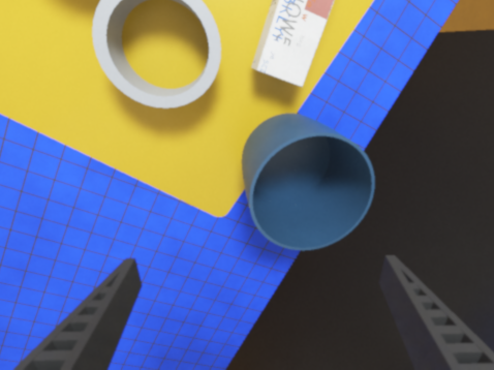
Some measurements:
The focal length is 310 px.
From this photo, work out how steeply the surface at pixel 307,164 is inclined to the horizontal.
Approximately 0 deg
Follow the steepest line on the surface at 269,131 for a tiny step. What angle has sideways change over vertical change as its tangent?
Approximately 2 deg
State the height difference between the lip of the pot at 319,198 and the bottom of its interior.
Approximately 9 centimeters
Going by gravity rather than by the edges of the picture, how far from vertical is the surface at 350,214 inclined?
Approximately 0 deg
